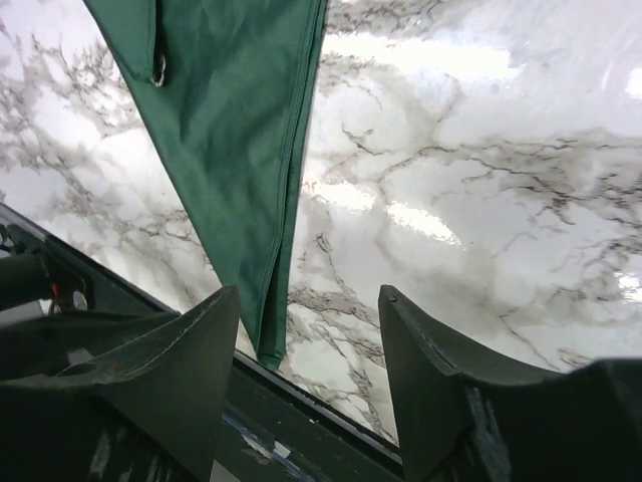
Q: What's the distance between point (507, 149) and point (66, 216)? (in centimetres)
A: 46.7 centimeters.
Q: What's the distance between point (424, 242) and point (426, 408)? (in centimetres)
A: 15.1 centimeters.
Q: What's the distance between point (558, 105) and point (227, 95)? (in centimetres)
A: 20.4 centimeters.
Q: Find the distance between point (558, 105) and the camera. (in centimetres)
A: 17.4 centimeters.
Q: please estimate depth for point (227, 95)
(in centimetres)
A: 27.5 centimeters.
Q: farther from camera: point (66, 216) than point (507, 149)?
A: Yes.
